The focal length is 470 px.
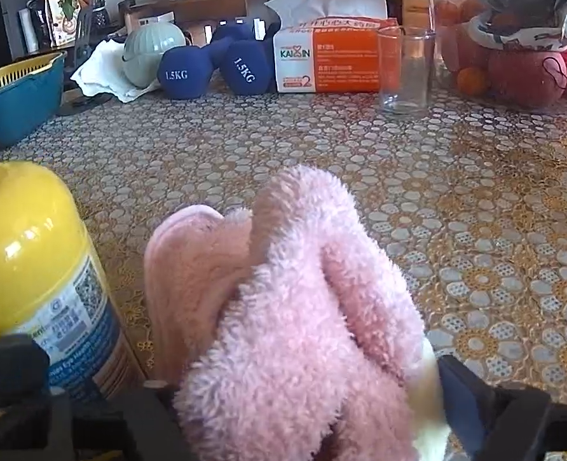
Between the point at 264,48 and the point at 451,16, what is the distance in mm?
201

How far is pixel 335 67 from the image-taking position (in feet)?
1.492

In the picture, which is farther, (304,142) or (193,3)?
(193,3)

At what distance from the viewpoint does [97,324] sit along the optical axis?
13.6cm

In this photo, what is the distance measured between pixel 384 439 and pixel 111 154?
0.386 metres

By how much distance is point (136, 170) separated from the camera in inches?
14.68

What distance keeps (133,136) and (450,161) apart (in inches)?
11.51

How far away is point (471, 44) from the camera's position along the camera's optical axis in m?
0.423

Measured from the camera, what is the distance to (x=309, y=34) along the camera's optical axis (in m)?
0.444

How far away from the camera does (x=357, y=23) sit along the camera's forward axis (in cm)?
44.4

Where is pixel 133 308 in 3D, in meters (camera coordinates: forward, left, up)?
(0.235, 0.079, -0.039)

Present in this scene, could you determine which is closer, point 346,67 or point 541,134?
point 541,134

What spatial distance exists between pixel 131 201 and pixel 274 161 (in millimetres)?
111

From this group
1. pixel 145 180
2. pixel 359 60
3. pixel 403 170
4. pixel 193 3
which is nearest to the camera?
pixel 403 170

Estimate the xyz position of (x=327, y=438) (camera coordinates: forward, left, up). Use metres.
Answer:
(0.086, -0.008, -0.041)

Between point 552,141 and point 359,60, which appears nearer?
point 552,141

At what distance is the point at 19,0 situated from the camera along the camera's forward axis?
2040mm

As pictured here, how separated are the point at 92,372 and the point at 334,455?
0.085 meters

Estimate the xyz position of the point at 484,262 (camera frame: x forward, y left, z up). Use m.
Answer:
(0.232, -0.105, -0.017)

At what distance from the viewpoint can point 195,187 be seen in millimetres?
335

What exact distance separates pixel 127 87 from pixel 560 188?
50.2cm

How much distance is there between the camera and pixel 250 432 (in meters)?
0.081

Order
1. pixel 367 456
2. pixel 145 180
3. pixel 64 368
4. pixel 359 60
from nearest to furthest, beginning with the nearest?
pixel 367 456
pixel 64 368
pixel 145 180
pixel 359 60
